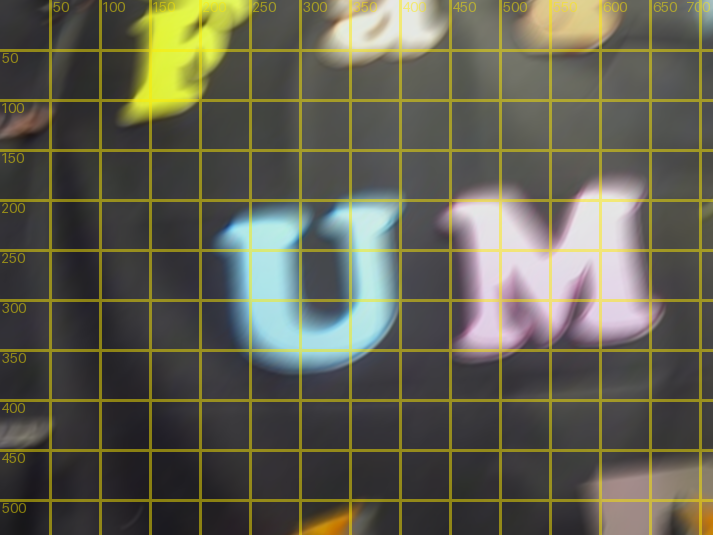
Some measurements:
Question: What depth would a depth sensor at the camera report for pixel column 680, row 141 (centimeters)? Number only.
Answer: 98.6

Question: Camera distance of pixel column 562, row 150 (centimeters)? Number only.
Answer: 102.1

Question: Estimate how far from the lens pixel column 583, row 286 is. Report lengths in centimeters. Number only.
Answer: 97.9

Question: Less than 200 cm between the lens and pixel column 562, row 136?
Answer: Yes.

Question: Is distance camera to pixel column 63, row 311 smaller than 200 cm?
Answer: Yes.

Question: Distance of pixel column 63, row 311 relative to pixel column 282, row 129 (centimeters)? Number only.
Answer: 62.0

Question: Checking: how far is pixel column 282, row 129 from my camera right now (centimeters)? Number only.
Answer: 110.2

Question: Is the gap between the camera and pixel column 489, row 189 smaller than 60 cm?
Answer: No.

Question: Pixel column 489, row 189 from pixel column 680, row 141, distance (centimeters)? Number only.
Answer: 40.2

